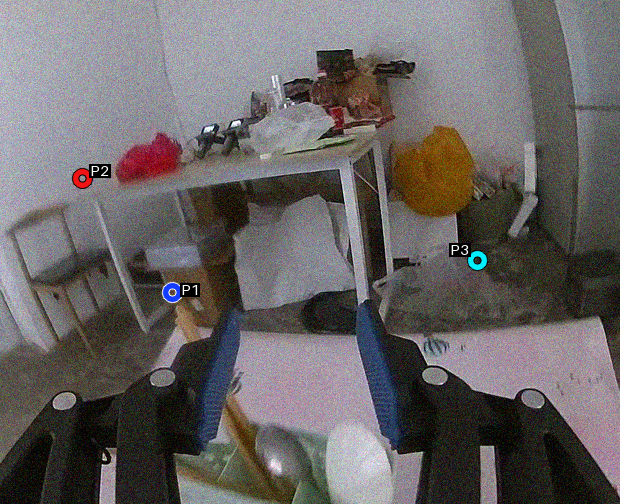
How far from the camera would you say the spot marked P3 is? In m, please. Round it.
1.6 metres
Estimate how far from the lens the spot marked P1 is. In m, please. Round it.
1.5 metres
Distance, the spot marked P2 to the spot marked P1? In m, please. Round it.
1.0 metres
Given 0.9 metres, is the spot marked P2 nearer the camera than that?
No
